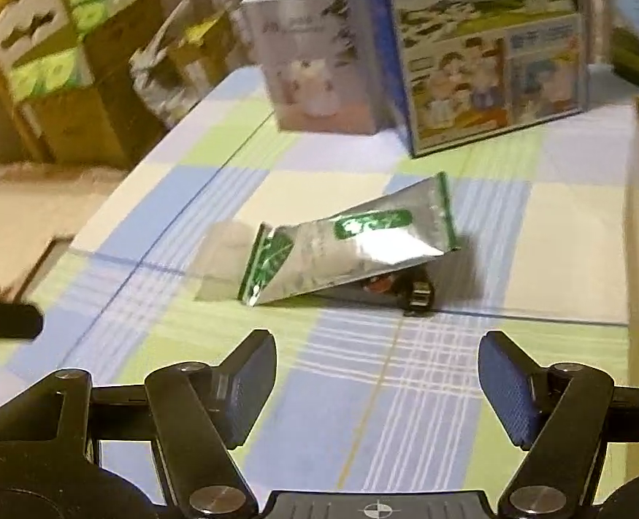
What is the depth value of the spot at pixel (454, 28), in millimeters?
Around 485 mm
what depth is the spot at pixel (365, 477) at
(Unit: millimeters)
Around 331 mm
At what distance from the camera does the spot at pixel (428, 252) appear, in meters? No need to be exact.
Around 0.39 m
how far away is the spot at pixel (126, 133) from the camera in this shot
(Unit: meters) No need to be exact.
Around 1.32 m
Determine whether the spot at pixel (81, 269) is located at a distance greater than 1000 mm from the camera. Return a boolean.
False
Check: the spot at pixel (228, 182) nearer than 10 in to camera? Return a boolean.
False
